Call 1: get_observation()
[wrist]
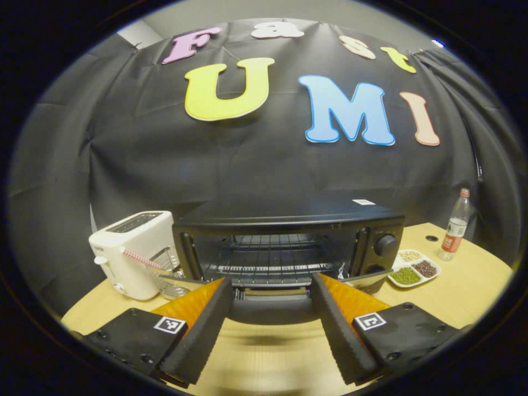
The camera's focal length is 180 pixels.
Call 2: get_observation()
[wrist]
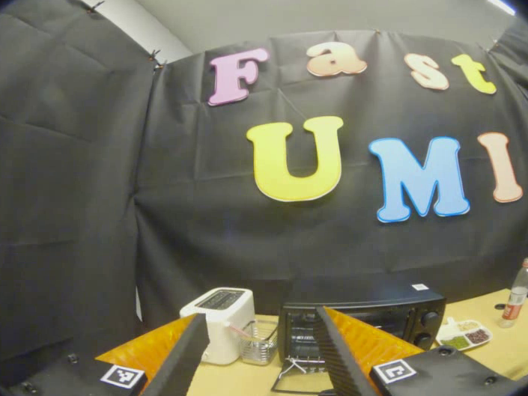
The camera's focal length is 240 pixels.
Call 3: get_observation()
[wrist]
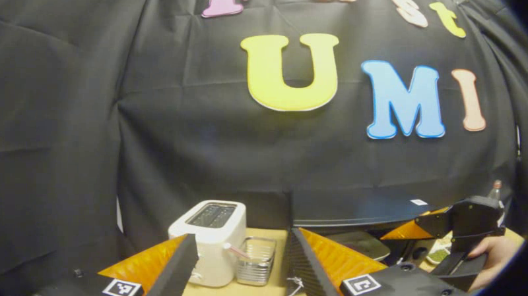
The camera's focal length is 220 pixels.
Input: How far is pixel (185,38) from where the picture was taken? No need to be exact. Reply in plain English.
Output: About 29 inches.
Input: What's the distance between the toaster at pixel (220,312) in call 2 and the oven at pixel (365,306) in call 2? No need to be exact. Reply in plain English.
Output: 12 inches or so.
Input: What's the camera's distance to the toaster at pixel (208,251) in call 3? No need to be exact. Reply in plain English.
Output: 13 inches from the camera.
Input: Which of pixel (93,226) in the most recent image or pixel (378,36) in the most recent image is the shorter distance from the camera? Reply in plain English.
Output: The closer one is pixel (93,226) in the most recent image.
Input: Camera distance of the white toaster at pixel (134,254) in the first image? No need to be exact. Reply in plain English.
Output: The depth is 9 inches.
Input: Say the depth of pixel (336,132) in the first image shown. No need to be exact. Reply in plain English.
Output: About 20 inches.
